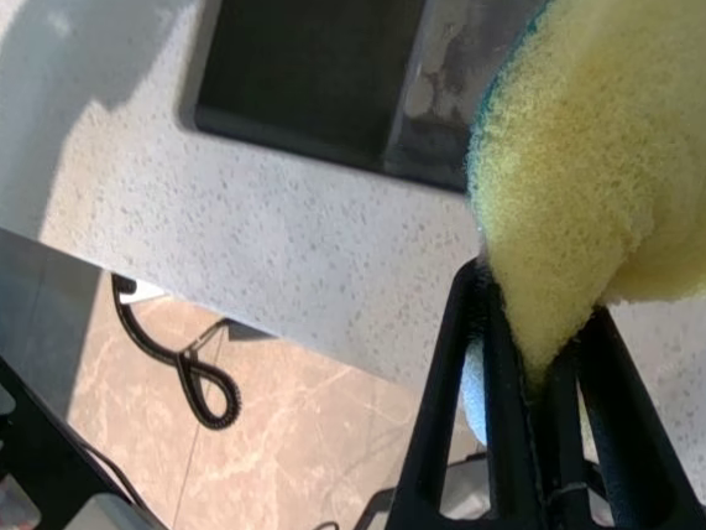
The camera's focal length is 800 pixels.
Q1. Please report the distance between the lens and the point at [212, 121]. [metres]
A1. 0.546

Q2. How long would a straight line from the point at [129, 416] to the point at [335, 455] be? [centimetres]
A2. 57.1

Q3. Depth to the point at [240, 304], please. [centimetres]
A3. 47.6

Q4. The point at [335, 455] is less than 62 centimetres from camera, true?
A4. no

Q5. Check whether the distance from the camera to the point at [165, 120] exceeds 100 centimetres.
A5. no

